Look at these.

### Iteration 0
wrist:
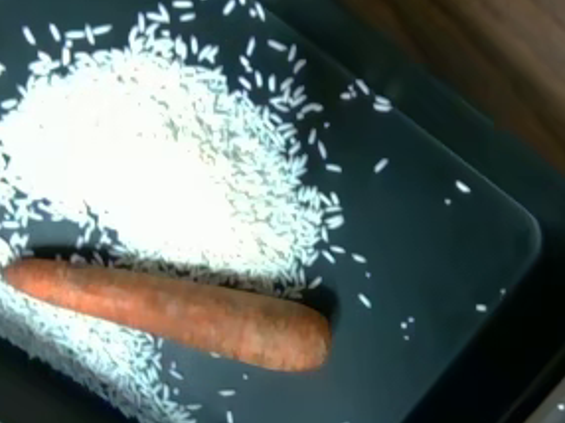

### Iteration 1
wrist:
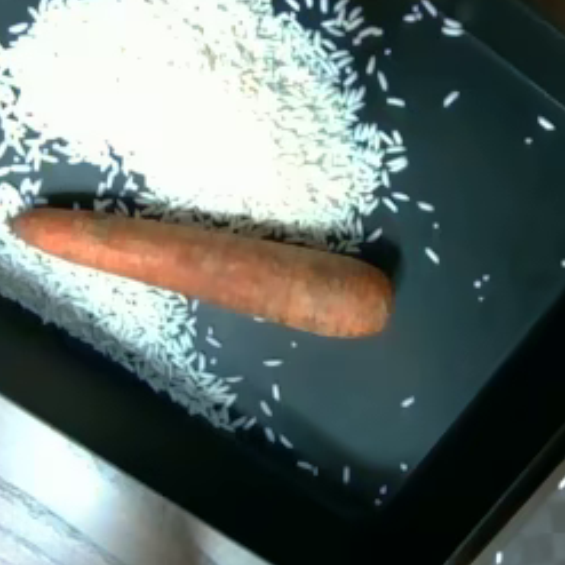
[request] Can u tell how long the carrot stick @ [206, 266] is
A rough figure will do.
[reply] 13 centimetres
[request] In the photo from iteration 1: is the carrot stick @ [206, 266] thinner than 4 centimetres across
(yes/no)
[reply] Yes
